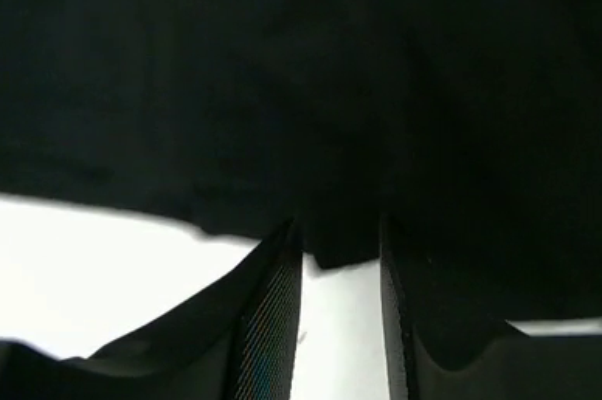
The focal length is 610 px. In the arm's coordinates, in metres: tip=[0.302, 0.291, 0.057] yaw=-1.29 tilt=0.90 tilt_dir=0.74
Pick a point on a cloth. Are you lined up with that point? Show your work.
Cloth: pixel (531, 17)
Going straight down, the gripper lands at: (376, 215)
Gap right in the picture ≈ 0.039 m
Gap up in the picture ≈ 0.050 m
Picture right, in the arm's axes = (cos(yaw), sin(yaw)) = (cos(-1.29), sin(-1.29)) = (0.277, -0.961)
Picture up, in the arm's axes = (-sin(yaw), cos(yaw)) = (0.961, 0.277)
Move = gap right * picture right + gap up * picture up = 0.039 * (0.277, -0.961) + 0.050 * (0.961, 0.277) = (0.059, -0.024) m
New position = tip + move = (0.302, 0.291) + (0.059, -0.024) = (0.361, 0.267) m
Length of the move = sqrt(0.059^2 + (-0.024)^2) = 0.064 m
Lined up (within 0.02 m)? 0.064 >= 0.02, so no
